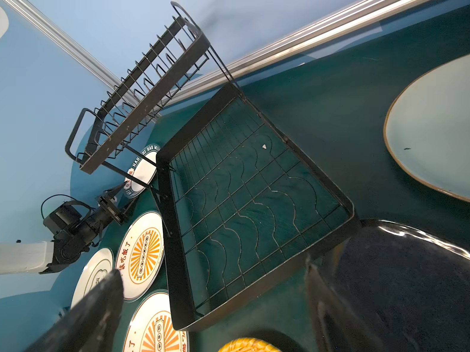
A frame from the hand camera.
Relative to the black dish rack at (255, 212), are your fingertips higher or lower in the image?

Lower.

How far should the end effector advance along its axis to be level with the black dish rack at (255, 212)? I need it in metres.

~0.222 metres.

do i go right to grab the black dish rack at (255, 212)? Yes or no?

Yes.

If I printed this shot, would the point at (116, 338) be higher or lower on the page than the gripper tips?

Lower.

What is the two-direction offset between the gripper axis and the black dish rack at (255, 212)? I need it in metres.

Right 0.088 metres and down 0.148 metres.

